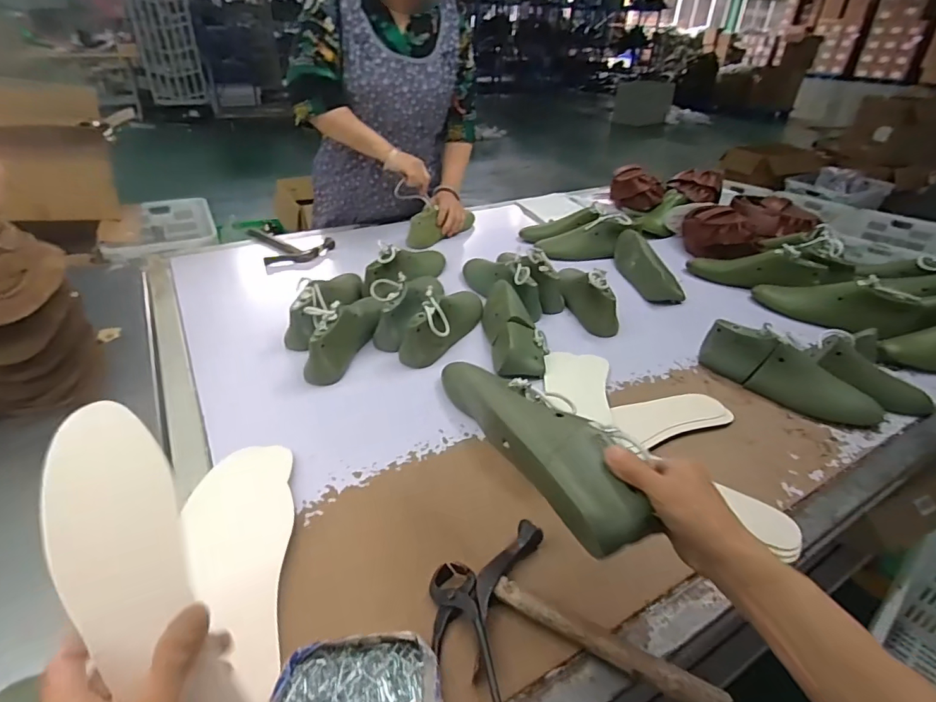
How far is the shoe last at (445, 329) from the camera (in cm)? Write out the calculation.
Edges: (462, 291), (416, 368)
Physical span ≈ 15.9 cm
Span in the image = √((462 - 416)² + (368 - 291)²) = 90 px
Focal length ≈ 490 px
Distance = focal length × physical span / span in the image = 490 × 15.9 / 90 = 86.6 cm
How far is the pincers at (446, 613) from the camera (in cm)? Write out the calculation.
Edges: (465, 565), (493, 701)
Physical span ≈ 12.0 cm
Span in the image = √((493 - 465)² + (701 - 565)²) = 139 px
Distance = focal length × physical span / span in the image = 490 × 12.0 / 139 = 42.3 cm
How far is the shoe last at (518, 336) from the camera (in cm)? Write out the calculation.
Edges: (499, 280), (525, 378)
Physical span ≈ 17.8 cm
Span in the image = √((525 - 499)² + (378 - 280)²) = 101 px
Distance = focal length × physical span / span in the image = 490 × 17.8 / 101 = 86.4 cm
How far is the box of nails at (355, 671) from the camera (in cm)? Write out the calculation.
Edges: (275, 684), (441, 684)
Physical span ≈ 13.2 cm
Span in the image = 441 - 275 = 166 px
Distance = focal length × physical span / span in the image = 490 × 13.2 / 166 = 39.0 cm
